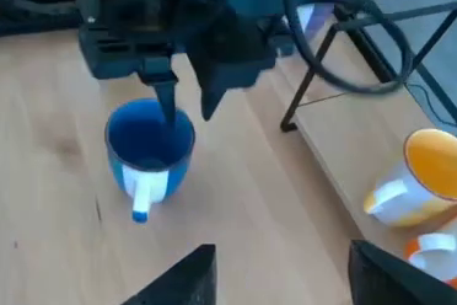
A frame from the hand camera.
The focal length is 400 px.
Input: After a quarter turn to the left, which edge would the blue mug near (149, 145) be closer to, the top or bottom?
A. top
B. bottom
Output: B
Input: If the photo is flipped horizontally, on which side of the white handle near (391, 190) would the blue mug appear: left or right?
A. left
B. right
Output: B
